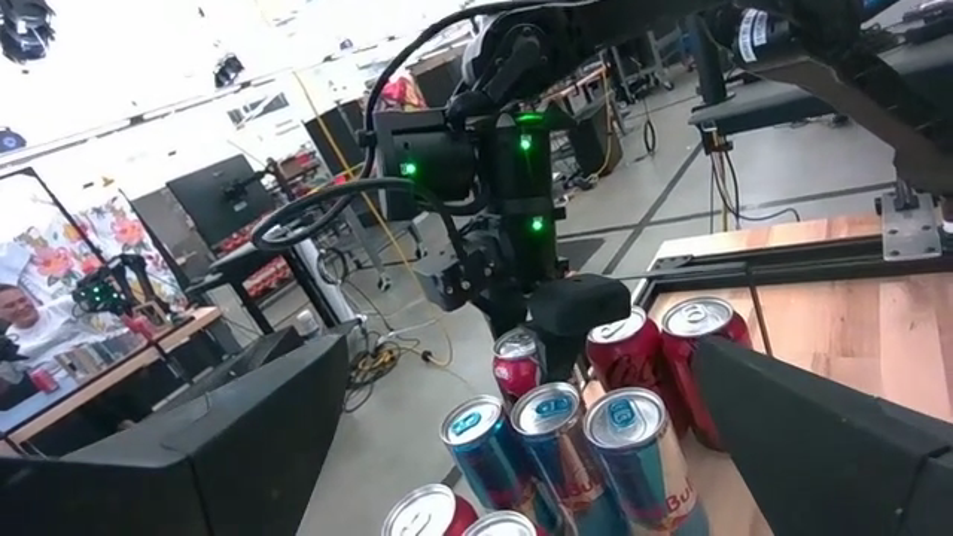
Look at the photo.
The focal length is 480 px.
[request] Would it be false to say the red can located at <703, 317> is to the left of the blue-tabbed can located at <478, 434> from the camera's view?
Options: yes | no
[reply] yes
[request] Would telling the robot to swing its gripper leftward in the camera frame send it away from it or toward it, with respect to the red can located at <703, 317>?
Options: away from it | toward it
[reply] away from it
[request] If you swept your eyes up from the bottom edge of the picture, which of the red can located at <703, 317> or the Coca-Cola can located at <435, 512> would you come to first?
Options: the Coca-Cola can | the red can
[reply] the Coca-Cola can
